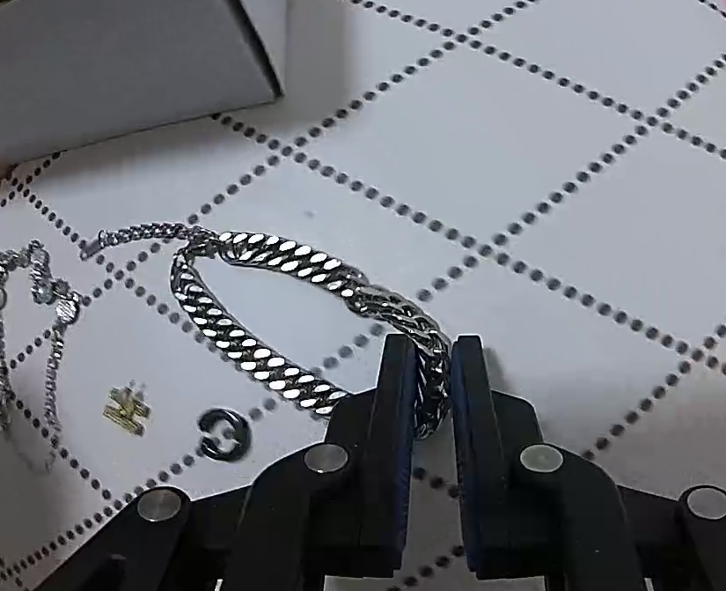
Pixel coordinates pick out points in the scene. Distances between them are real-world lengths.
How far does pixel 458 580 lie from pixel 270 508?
75mm

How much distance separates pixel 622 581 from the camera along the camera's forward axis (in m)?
0.050

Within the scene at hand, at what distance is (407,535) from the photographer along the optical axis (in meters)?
0.125

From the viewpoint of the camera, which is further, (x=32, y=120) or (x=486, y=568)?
(x=32, y=120)

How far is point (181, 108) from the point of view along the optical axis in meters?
0.153

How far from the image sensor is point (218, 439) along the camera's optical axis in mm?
138

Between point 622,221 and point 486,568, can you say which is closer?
point 486,568

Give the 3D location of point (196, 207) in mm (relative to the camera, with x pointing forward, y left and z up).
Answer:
(152, 49, 24)

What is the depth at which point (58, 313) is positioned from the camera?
0.152m

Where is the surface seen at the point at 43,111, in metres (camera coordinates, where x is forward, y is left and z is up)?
(0.142, 0.102, 0.052)

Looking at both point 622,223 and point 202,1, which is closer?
point 202,1

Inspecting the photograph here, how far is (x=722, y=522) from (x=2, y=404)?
7.60 inches

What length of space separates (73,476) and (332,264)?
10.4cm

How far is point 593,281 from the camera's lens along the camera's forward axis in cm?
12.9

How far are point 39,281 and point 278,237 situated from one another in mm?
86

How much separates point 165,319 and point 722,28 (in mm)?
197

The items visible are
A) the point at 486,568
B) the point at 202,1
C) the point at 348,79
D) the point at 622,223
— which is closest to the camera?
the point at 486,568

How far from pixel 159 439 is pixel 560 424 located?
105 mm

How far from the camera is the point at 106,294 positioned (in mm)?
152

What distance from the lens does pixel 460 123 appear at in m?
0.144

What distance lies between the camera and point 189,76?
137mm

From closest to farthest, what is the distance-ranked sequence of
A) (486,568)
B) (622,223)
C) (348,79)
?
(486,568) → (622,223) → (348,79)

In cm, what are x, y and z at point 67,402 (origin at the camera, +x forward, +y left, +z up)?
(14.7, 9.1, -3.6)
